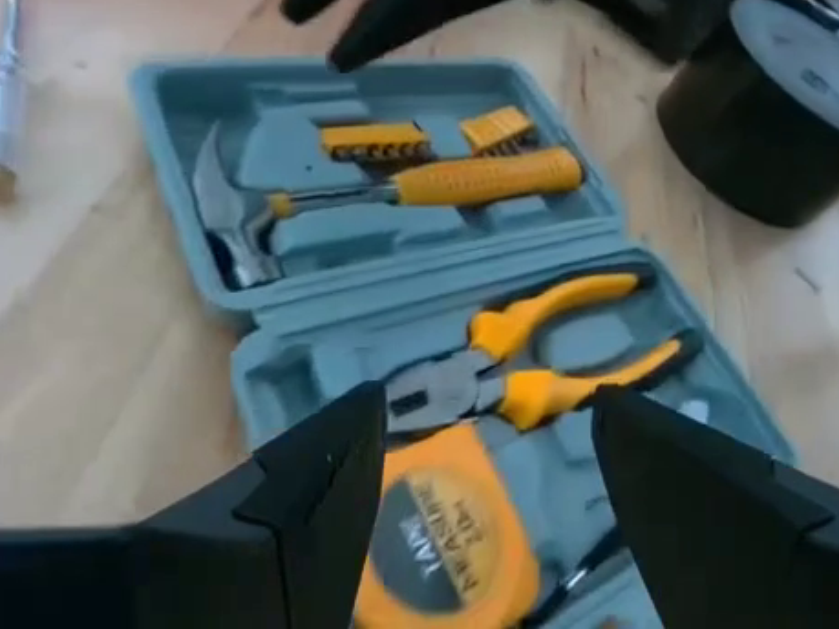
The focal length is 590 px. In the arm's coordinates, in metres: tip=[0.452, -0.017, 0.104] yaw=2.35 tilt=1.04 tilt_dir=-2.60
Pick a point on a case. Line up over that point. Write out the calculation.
Case: at (395, 269)
Where the gripper would land: (381, 528)
Error right in the picture ≈ -0.001 m
Error up in the picture ≈ 0.095 m
Picture right, in the arm's axes = (cos(yaw), sin(yaw)) = (cos(2.35), sin(2.35)) = (-0.703, 0.711)
Picture up, in the arm's axes = (-sin(yaw), cos(yaw)) = (-0.711, -0.703)
Move = error right · picture right + error up · picture up = -0.001 · (-0.703, 0.711) + 0.095 · (-0.711, -0.703) = (-0.067, -0.067) m
Target = tip + move = (0.452, -0.017) + (-0.067, -0.067) = (0.385, -0.084) m
Distance to move = √((-0.067)² + (-0.067)²) = 0.095 m
Lined up before the move (within 0.02 m)? 0.095 ≥ 0.02, so no
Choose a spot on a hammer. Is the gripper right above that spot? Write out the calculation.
Hammer: at (468, 181)
Where the gripper would land: (381, 528)
Error right in the picture ≈ 0.029 m
Error up in the picture ≈ 0.155 m
Picture right, in the arm's axes = (cos(yaw), sin(yaw)) = (cos(2.35), sin(2.35)) = (-0.703, 0.711)
Picture up, in the arm's axes = (-sin(yaw), cos(yaw)) = (-0.711, -0.703)
Move = error right · picture right + error up · picture up = 0.029 · (-0.703, 0.711) + 0.155 · (-0.711, -0.703) = (-0.131, -0.088) m
Target = tip + move = (0.452, -0.017) + (-0.131, -0.088) = (0.321, -0.105) m
Distance to move = √((-0.131)² + (-0.088)²) = 0.158 m
Lined up (within 0.02 m)? 0.158 ≥ 0.02, so no
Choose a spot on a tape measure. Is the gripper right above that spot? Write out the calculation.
Tape measure: at (452, 567)
Where the gripper would land: (381, 528)
Error right in the picture ≈ 0.022 m
Error up in the picture ≈ -0.009 m
Picture right, in the arm's axes = (cos(yaw), sin(yaw)) = (cos(2.35), sin(2.35)) = (-0.703, 0.711)
Picture up, in the arm's axes = (-sin(yaw), cos(yaw)) = (-0.711, -0.703)
Move = error right · picture right + error up · picture up = 0.022 · (-0.703, 0.711) + (-0.009) · (-0.711, -0.703) = (-0.009, 0.022) m
Target = tip + move = (0.452, -0.017) + (-0.009, 0.022) = (0.443, 0.005) m
Distance to move = √((-0.009)² + 0.022²) = 0.024 m
Lined up (within 0.02 m)? 0.024 ≥ 0.02, so no
